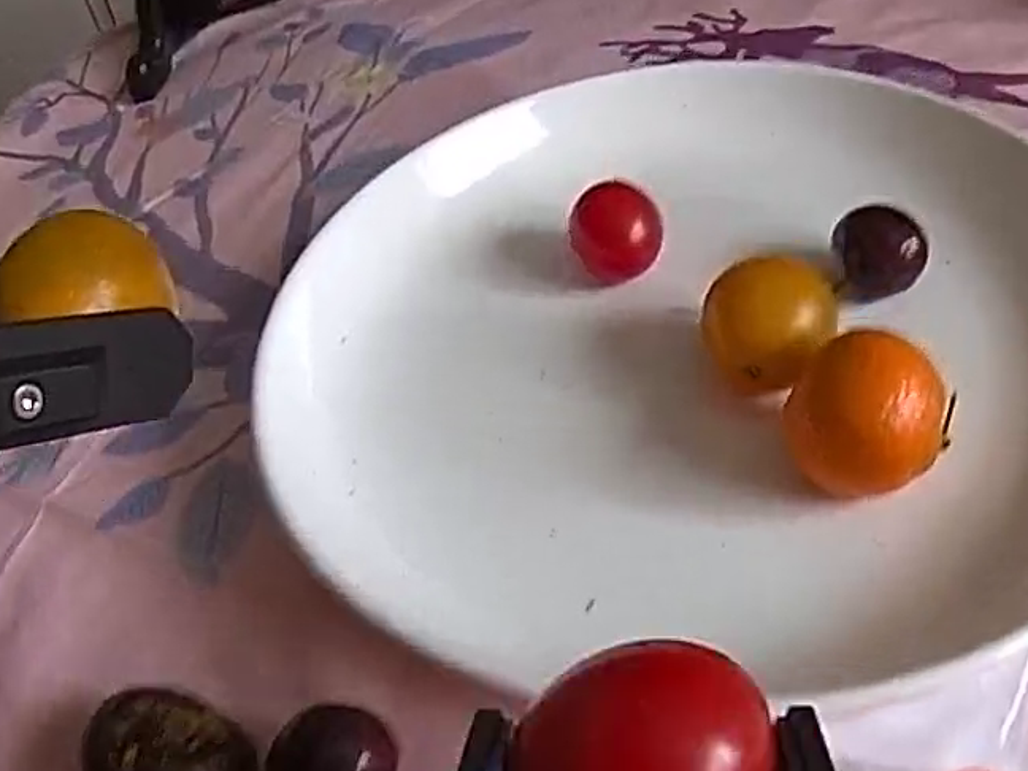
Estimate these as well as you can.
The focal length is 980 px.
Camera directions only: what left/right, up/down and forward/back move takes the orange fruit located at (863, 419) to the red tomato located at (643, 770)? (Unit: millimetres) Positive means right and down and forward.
(-48, 46, -113)
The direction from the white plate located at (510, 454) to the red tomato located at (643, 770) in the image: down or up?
down
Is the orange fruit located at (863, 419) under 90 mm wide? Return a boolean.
True
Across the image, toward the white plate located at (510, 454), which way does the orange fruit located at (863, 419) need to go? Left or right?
left
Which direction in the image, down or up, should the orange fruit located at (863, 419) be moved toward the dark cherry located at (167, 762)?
down
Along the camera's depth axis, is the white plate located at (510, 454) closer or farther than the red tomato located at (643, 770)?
farther
